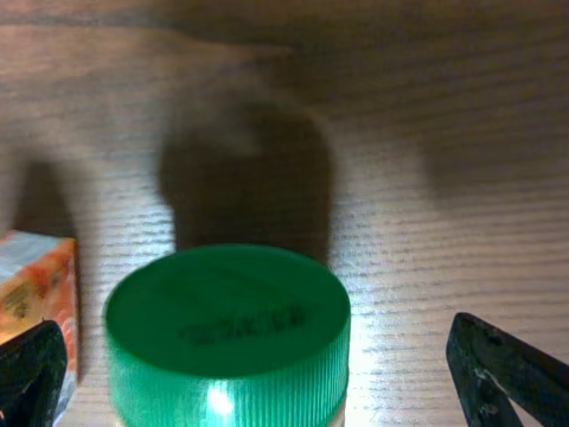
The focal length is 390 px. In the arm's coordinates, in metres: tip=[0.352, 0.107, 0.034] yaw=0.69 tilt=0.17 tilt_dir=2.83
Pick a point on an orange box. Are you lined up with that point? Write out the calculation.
Orange box: pixel (8, 290)
Where the gripper would land: (248, 353)
Gap right in the image ~ -0.070 m
Gap up in the image ~ 0.007 m
Image right, in the arm's axes = (cos(yaw), sin(yaw)) = (cos(0.69), sin(0.69)) = (0.771, 0.637)
Image up, in the arm's axes = (-sin(yaw), cos(yaw)) = (-0.637, 0.771)
Move = gap right * image right + gap up * image up = -0.070 * (0.771, 0.637) + 0.007 * (-0.637, 0.771) = (-0.058, -0.039) m
Goal = tip + move = (0.352, 0.107) + (-0.058, -0.039) = (0.294, 0.068) m
Length of the move = sqrt((-0.058)**2 + (-0.039)**2) = 0.070 m
Lined up (within 0.02 m)? 0.070 >= 0.02, so no
